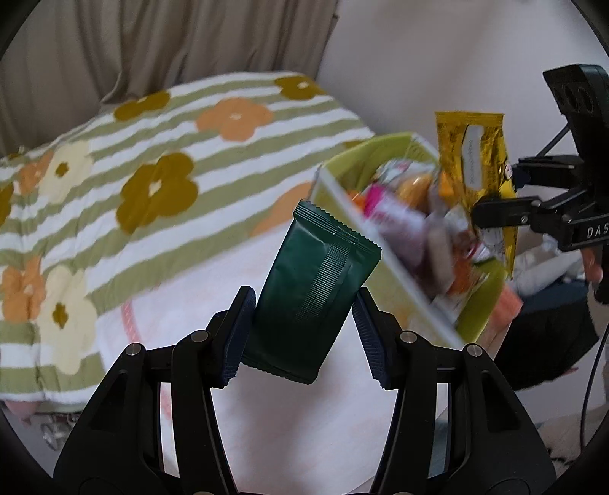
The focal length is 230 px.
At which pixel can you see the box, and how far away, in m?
(373, 146), 0.364 m

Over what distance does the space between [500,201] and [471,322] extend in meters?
0.237

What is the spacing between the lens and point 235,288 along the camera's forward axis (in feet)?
1.039

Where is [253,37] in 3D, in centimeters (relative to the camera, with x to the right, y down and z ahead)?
(-27.6, -104.1, 90.3)

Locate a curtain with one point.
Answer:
(190, 38)

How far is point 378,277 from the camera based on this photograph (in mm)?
283

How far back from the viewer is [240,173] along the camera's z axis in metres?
0.666

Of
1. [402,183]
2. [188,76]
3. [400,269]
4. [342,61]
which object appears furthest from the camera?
[342,61]

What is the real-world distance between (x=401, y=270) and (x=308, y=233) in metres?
0.166

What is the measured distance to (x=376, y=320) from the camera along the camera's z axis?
0.304 ft

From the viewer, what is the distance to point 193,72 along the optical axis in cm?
89.8

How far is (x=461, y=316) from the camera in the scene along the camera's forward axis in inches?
11.56

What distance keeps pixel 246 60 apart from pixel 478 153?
1.356 m

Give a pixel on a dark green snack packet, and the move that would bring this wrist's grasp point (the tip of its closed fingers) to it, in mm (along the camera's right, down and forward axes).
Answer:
(315, 290), offset (6, -5, -11)

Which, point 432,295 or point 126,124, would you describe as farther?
point 126,124

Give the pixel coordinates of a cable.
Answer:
[590, 380]

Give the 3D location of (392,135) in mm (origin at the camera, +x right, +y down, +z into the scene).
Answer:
(157, -175, 378)

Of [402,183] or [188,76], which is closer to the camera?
[402,183]

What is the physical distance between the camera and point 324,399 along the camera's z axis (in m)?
0.262

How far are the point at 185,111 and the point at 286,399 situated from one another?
955mm

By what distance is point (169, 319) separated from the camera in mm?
270
